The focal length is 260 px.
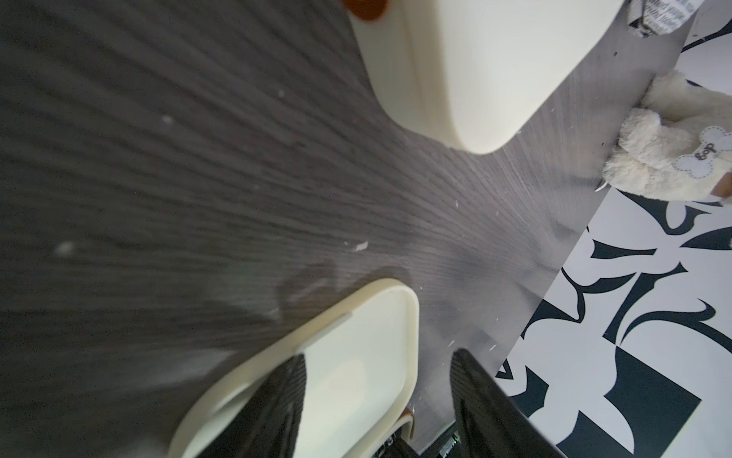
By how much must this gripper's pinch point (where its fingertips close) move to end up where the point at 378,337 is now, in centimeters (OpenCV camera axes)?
(0.3, 0.2, 2.8)

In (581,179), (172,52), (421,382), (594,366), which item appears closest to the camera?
(172,52)

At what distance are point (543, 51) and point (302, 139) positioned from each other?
0.07 m

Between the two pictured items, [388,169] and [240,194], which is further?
[388,169]

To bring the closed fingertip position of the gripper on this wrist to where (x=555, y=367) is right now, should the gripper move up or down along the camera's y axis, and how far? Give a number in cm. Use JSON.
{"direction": "down", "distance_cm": 28.8}

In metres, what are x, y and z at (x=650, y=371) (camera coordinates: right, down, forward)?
(0.587, 0.299, 0.538)

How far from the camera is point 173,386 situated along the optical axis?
0.229 feet

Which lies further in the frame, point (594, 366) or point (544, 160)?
point (594, 366)

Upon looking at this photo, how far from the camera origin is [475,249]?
178 millimetres

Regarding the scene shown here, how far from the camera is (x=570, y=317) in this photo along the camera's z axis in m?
0.64

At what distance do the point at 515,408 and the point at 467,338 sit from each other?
0.766ft

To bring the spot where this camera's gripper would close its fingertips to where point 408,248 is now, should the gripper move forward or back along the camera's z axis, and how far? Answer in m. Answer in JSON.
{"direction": "forward", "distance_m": 0.025}

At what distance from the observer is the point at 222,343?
0.244ft

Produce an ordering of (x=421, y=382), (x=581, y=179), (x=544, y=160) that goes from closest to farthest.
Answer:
(x=544, y=160) → (x=421, y=382) → (x=581, y=179)

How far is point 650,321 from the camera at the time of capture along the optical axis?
1.819 feet

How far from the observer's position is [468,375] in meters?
0.08

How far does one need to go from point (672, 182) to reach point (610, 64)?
10.67 inches

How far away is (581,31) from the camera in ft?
0.25

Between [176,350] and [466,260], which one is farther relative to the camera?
[466,260]

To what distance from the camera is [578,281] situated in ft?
2.11

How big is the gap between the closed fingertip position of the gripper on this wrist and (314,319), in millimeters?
27

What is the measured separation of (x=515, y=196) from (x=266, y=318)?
0.18 metres

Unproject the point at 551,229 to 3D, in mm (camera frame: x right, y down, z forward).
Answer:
(229, 10, 328)

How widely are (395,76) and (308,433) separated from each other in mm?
136

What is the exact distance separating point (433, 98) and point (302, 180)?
3.8 cm

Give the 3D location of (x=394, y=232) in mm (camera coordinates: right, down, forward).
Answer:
(10, 4, 107)

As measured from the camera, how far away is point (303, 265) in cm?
8.2
